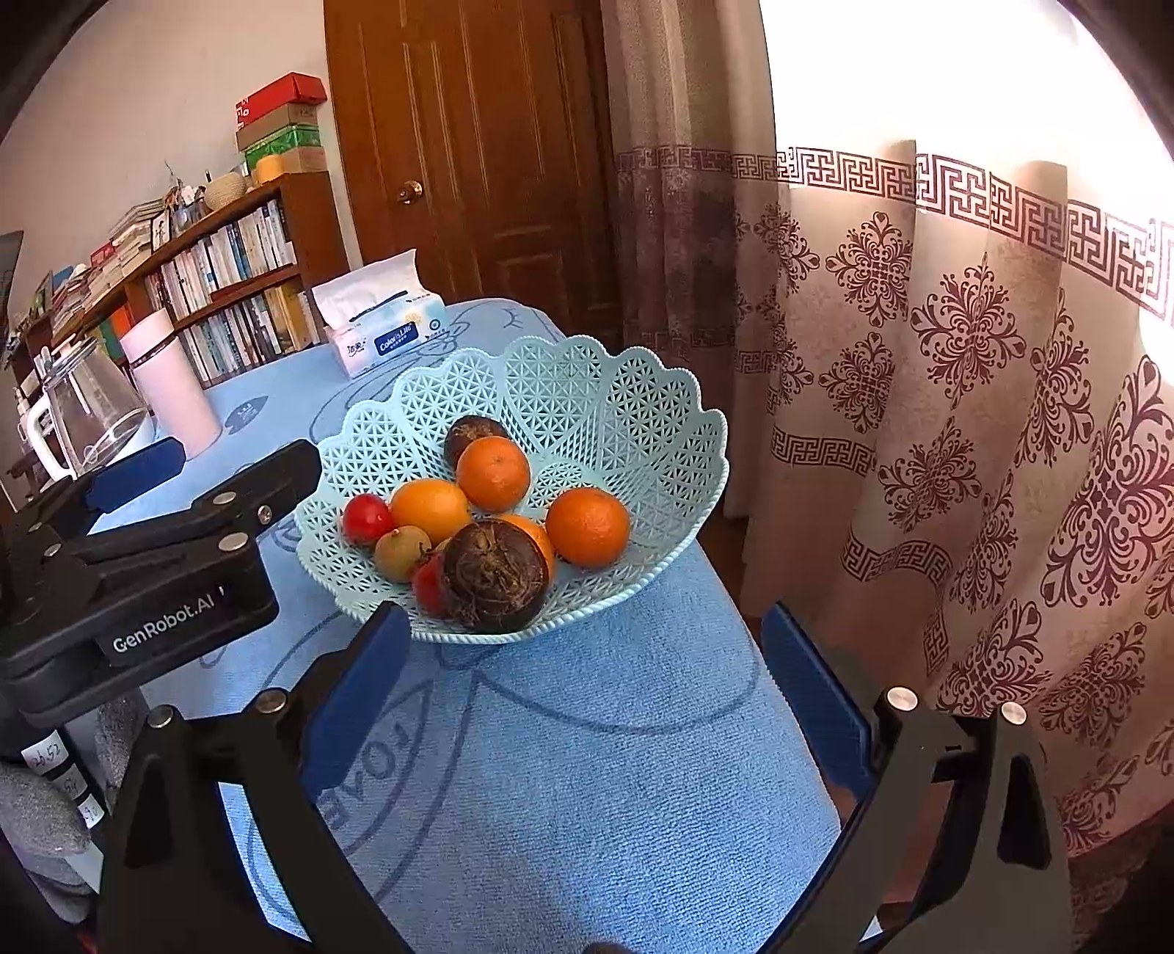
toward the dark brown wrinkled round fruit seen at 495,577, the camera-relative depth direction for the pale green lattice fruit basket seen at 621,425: closer
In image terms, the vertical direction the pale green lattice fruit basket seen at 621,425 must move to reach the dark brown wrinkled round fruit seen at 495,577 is down.
